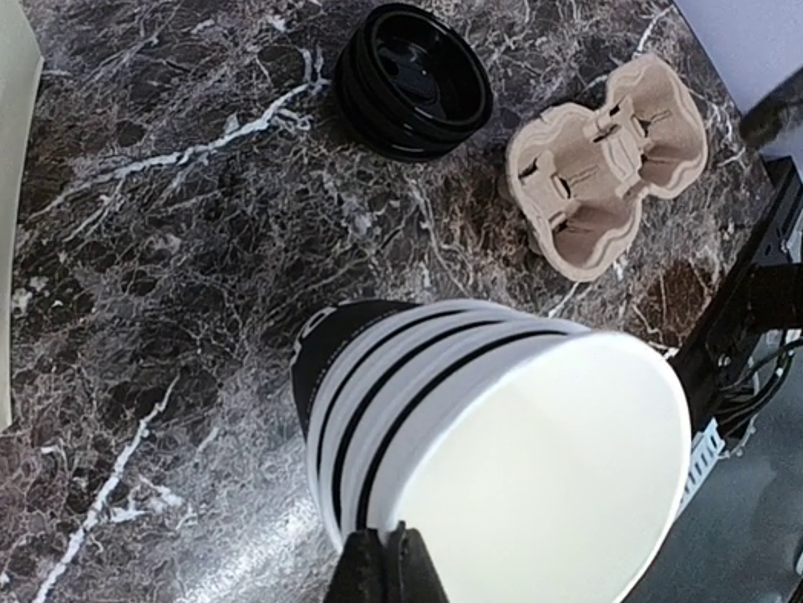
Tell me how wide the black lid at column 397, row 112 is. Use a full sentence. The true width of the black lid at column 397, row 112 is 8.1 cm.
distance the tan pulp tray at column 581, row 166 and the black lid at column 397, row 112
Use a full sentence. The actual distance between the tan pulp tray at column 581, row 166 and the black lid at column 397, row 112 is close to 15.8 cm.
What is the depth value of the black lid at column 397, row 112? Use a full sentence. Judging by eye, the black lid at column 397, row 112 is 25.5 cm from the camera.
